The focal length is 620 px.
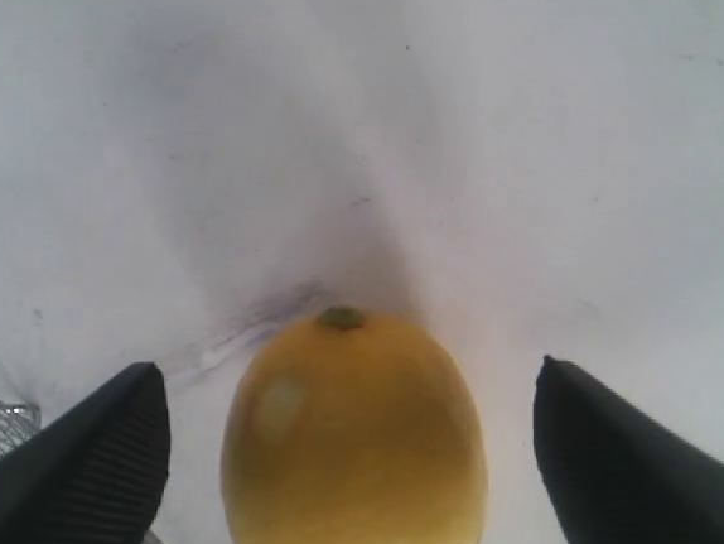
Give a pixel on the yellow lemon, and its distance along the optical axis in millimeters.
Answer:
(353, 444), 109 millimeters

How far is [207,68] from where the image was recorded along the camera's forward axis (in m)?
0.15

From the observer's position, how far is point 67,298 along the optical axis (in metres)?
0.18

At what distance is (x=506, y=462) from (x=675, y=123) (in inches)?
3.45

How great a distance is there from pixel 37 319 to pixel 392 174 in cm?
12.2

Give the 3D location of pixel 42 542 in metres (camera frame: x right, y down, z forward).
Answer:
(-0.038, 0.032, 0.074)

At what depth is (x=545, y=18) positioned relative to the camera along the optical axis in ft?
0.43

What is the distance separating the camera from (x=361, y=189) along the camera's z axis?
0.15 metres

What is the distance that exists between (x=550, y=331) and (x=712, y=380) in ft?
0.11

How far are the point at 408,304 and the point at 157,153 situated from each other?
0.08 metres

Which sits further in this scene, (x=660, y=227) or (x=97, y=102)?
(x=97, y=102)

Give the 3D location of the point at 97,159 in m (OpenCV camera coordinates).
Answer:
(-0.074, -0.031, 0.171)

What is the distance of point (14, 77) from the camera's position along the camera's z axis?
0.17 m

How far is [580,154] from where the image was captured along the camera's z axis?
0.14m

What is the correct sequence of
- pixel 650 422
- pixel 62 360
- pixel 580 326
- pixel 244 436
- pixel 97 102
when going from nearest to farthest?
pixel 650 422
pixel 244 436
pixel 580 326
pixel 97 102
pixel 62 360

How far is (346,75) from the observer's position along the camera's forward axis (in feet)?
0.48

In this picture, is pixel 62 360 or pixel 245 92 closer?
pixel 245 92

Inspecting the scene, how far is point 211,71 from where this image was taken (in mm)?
155
